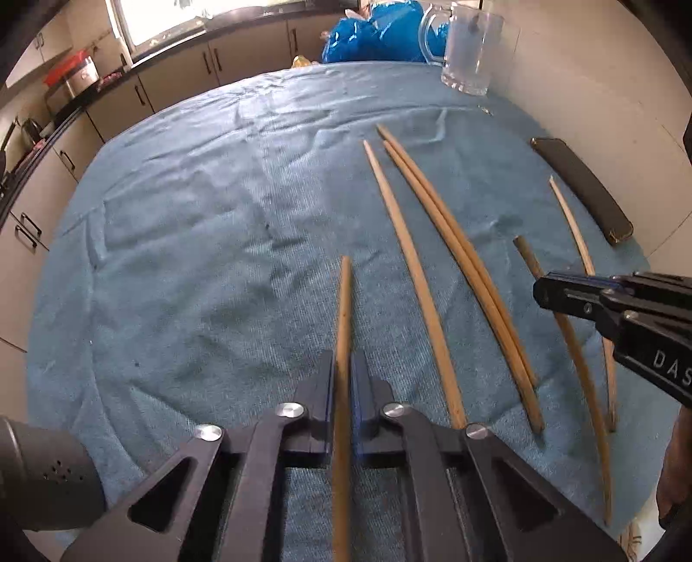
hey which is further back, the spot at <194, 375> or the spot at <427, 270> -> the spot at <427, 270>
If you measured straight from the spot at <431, 312> to the spot at <194, 375> with a ruler, what would you get in inches? Round it. -> roughly 5 in
How far is the spot at <359, 339> from where the picture was taken in inches? Round it. -> roughly 5 in
distance from camera to the spot at <285, 394> in inches? Round it. -> roughly 5 in
Please tell me the depth of the spot at <242, 307> as seen from the camera. Give it in inches. Round it. -> roughly 6 in
Judging from the image, how far is the spot at <285, 394> from the spot at <242, 307> in inches? Round it. -> roughly 2 in
